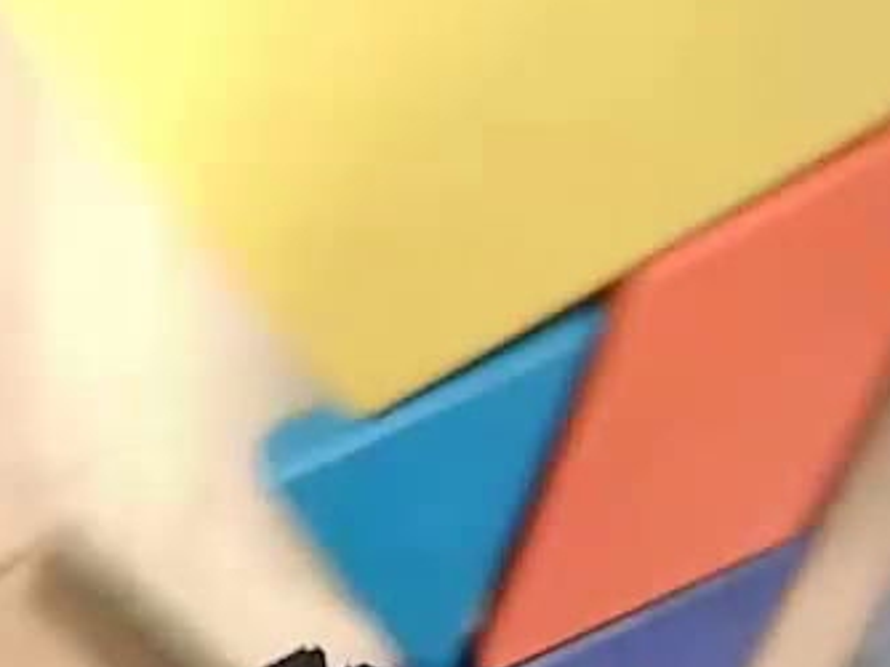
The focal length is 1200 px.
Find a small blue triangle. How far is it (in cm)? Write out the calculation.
Location: (425, 492)
Edge pixels: (311, 413), (527, 505)
Apparent span = sqrt((527 - 311)^2 + (505 - 413)^2) = 235 px
Real span: about 2.3 cm
Depth = focal length * real span / apparent span = 1200 * 2.3 / 235 = 11.7 cm
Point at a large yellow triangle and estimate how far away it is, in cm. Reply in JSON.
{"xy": [425, 105], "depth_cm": 9.4}
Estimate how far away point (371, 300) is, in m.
0.10
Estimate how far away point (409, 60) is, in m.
0.09
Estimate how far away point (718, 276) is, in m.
0.10
